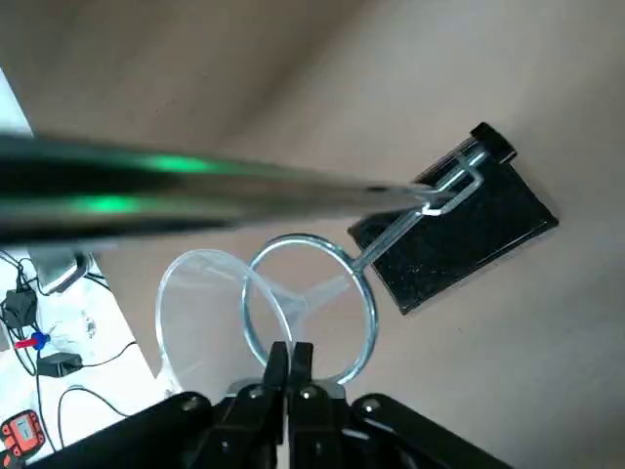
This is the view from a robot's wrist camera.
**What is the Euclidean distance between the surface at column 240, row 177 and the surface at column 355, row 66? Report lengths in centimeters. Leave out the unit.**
47.1

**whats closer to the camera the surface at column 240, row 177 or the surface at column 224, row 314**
surface at column 240, row 177

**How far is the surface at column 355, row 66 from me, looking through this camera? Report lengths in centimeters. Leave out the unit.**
50.1

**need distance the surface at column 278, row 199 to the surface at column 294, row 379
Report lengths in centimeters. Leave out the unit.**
6.0

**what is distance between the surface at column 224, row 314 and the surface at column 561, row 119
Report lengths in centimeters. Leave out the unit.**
42.2

